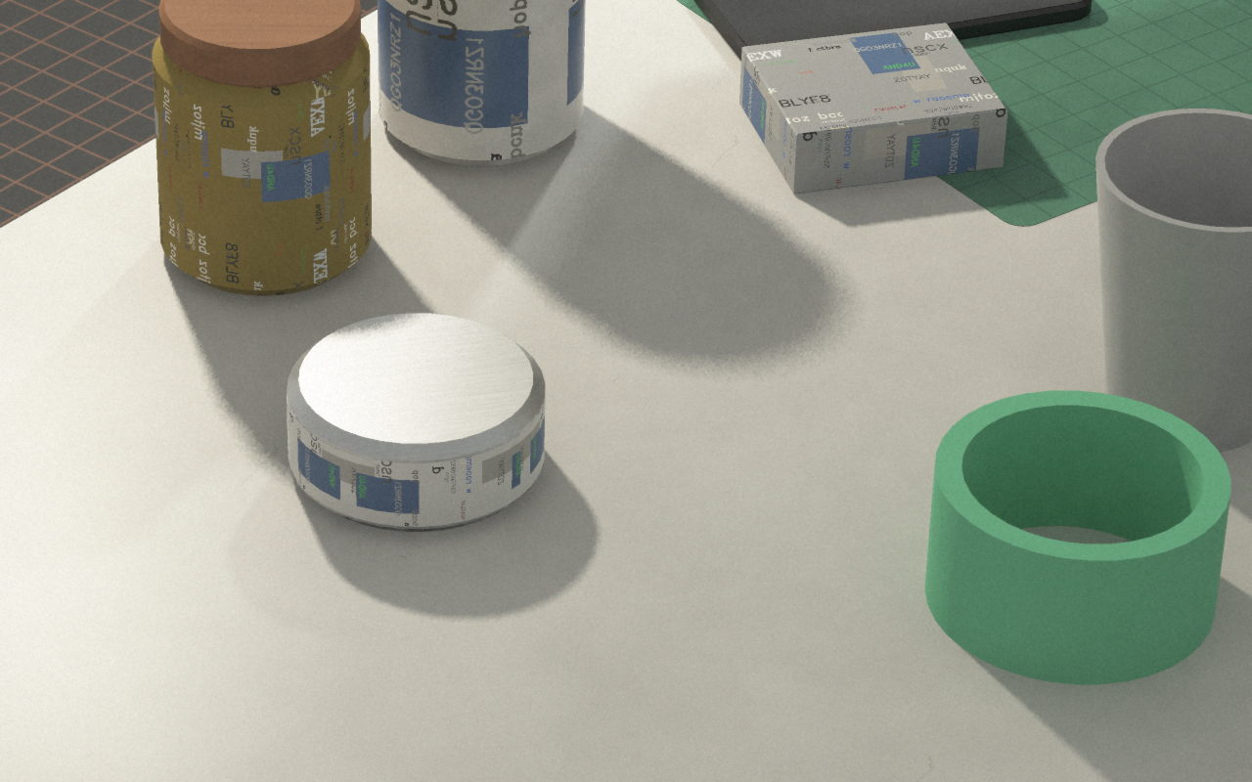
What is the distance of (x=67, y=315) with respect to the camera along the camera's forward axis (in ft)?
4.811

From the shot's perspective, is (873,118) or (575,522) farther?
(873,118)

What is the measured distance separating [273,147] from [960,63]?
0.285 meters

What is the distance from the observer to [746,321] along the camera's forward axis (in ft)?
4.836

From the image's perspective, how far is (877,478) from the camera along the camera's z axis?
1396 mm

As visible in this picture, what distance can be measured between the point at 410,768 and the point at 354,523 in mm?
128

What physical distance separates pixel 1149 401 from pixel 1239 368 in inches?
1.32

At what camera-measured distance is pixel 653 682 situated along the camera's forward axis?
130.2 centimetres

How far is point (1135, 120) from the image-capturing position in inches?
55.41

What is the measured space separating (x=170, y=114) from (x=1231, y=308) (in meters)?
0.370

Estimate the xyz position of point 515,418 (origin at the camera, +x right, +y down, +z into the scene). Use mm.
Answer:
(-36, 9, 1360)

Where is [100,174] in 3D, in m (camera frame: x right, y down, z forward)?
(-0.194, -0.080, 1.545)

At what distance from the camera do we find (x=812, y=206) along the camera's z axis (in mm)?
1539

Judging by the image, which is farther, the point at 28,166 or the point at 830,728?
the point at 28,166

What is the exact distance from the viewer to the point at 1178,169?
4.664 feet

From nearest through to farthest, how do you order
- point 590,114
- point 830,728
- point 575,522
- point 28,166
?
point 830,728, point 575,522, point 590,114, point 28,166

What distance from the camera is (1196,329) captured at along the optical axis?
4.520 feet
